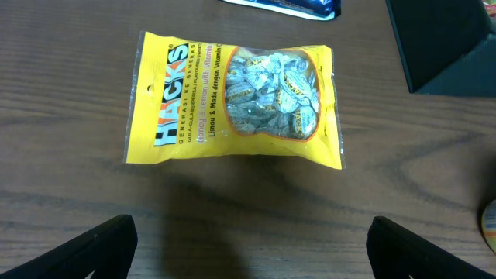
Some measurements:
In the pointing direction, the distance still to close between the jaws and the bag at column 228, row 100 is 4.3 inches.
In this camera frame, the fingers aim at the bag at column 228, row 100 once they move up.
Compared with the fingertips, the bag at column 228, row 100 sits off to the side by 0.6 inches to the left.
